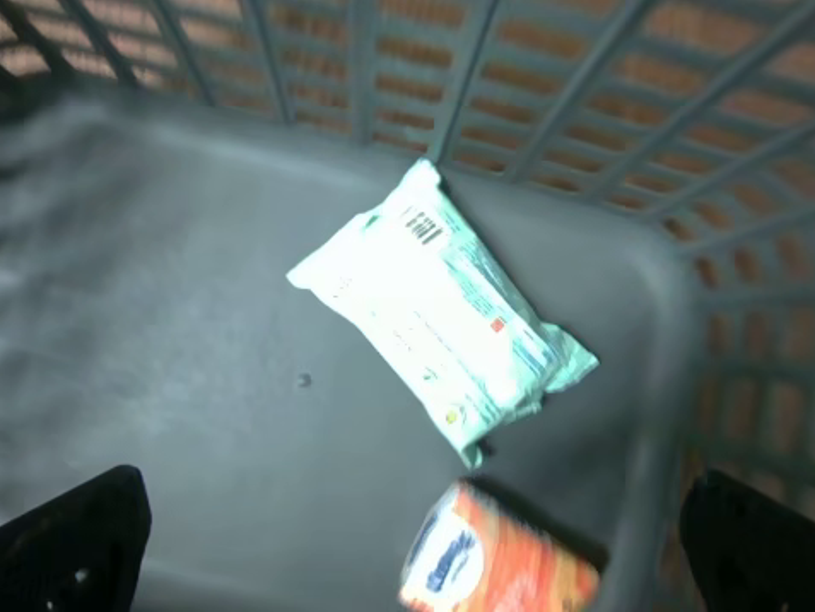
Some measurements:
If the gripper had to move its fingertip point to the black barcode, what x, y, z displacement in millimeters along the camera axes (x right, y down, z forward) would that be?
(7, -69, 159)

